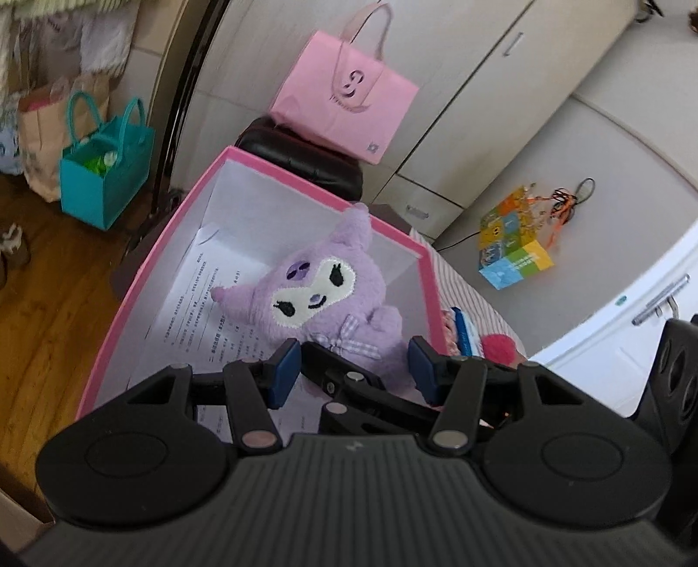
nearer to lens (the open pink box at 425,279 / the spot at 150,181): the open pink box at 425,279
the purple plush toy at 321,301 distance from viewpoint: 6.4 inches
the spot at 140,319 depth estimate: 6.3 inches
